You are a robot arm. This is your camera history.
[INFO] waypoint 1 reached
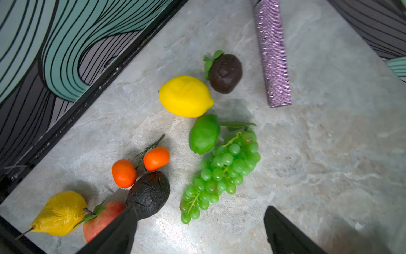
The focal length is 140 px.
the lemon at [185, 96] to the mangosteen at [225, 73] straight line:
7.4 cm
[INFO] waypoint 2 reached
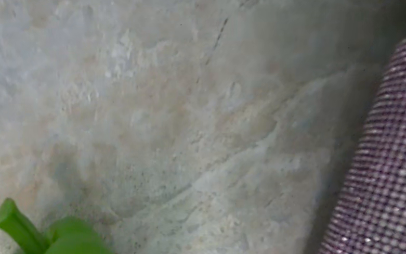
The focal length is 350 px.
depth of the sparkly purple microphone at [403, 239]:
13.2 cm
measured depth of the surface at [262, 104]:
15.2 cm
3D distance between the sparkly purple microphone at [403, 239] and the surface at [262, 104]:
6.1 cm
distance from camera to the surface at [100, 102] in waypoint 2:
12.3 cm
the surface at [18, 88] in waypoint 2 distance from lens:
11.1 cm
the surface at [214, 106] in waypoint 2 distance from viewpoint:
14.3 cm
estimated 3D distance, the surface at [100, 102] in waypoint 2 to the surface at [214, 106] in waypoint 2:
4.3 cm
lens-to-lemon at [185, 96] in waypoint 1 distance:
21.0 cm
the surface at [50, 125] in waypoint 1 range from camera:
28.7 cm
